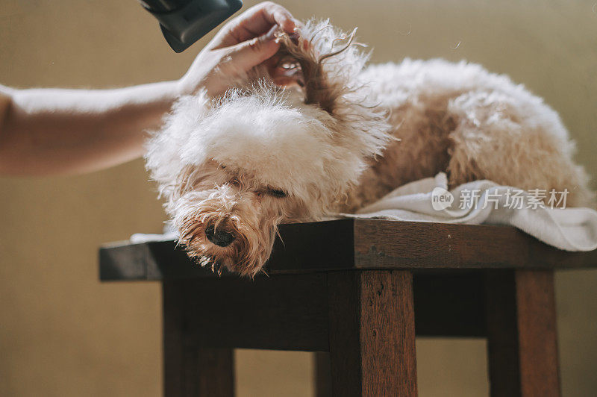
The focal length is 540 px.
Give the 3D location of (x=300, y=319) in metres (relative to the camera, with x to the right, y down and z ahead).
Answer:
(0.00, 0.14, 0.63)

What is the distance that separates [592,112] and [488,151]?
134 mm

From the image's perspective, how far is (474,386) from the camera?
161 centimetres

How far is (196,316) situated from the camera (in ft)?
2.64

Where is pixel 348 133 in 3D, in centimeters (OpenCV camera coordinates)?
(6, -7, 62)

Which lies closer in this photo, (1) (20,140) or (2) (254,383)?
(1) (20,140)

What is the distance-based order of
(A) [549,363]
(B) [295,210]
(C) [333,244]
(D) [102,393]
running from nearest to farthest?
(C) [333,244], (B) [295,210], (A) [549,363], (D) [102,393]

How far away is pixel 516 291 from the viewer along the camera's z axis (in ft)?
2.48

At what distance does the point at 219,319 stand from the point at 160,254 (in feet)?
0.45

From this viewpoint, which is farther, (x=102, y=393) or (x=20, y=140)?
(x=102, y=393)

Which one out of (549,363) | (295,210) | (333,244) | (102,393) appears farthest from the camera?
(102,393)

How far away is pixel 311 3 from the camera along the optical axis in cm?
63

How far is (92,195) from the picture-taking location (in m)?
1.54

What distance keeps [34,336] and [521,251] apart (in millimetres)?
1283

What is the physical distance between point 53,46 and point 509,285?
27.1 inches

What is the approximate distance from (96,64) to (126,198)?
2.34ft

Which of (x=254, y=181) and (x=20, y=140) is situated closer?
(x=254, y=181)

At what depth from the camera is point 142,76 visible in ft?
3.43

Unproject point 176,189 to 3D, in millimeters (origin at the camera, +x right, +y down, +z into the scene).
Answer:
(-143, -11, 632)

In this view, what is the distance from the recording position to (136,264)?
0.75m

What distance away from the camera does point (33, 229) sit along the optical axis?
146 cm

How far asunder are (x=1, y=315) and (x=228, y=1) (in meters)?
1.23

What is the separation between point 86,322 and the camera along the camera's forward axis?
151cm
